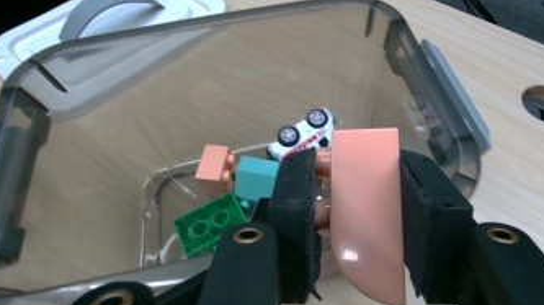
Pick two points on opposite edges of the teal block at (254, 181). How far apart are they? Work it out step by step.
Real size ≈ 3.4 cm
Edge pixels: (251, 201), (259, 158)
Apparent size = √((259 - 251)² + (201 - 158)²) = 44 px
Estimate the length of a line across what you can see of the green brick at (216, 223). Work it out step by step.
Real size ≈ 4.9 cm
Edge pixels: (179, 242), (242, 210)
Apparent size = √((242 - 179)² + (242 - 210)²) = 71 px
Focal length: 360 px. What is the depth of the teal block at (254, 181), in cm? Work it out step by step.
Depth = focal length × real size / apparent size = 360 × 3.4 / 44 = 27.8 cm
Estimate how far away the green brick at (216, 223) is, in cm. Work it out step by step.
Depth = focal length × real size / apparent size = 360 × 4.9 / 71 = 24.8 cm
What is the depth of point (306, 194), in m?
0.080
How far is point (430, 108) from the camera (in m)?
0.193
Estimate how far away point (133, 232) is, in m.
0.285
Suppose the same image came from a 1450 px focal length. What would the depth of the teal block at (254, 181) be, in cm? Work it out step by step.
Depth = focal length × real size / apparent size = 1450 × 3.4 / 44 = 112.0 cm
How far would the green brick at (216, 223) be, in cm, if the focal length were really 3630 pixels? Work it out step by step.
Depth = focal length × real size / apparent size = 3630 × 4.9 / 71 = 250.5 cm
